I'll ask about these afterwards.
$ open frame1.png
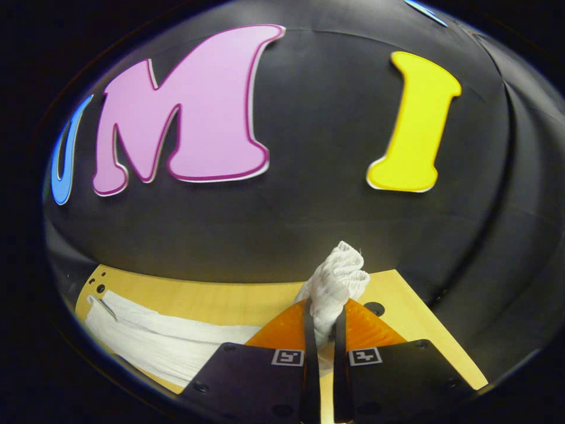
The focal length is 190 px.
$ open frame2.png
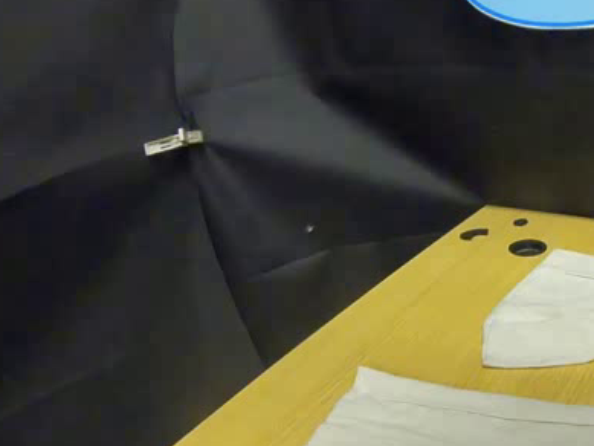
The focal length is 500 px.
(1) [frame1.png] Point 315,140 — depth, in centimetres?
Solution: Point 315,140 sits about 33.0 centimetres away.
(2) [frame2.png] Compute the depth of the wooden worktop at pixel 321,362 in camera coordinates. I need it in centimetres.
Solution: It's 51.0 centimetres away.
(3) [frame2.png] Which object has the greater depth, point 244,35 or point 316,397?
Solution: Point 244,35 lies farther out.
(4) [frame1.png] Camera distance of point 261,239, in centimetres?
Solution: Close to 44.8 centimetres.
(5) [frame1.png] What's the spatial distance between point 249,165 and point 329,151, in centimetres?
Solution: It's about 15.6 centimetres.
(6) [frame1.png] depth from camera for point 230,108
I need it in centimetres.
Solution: Point 230,108 sits about 27.3 centimetres away.
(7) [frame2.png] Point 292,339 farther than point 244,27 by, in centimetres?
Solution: About 13.3 centimetres further away.
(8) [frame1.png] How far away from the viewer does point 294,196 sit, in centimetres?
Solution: 39.0 centimetres from the camera.
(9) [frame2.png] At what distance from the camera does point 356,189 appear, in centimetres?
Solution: About 82.9 centimetres.
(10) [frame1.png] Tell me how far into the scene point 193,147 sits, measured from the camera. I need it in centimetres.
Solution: 30.1 centimetres.
